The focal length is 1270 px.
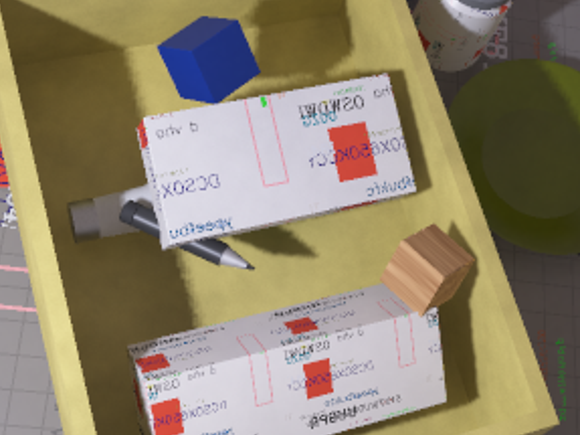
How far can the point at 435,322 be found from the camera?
878 mm

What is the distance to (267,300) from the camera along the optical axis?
0.959m

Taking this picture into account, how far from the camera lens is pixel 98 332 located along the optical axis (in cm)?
92.9

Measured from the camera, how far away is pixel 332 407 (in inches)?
34.25

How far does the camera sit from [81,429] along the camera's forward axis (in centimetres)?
78.6

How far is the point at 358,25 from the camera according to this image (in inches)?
40.02

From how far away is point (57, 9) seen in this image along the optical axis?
933 millimetres

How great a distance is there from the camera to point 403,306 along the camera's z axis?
34.82 inches
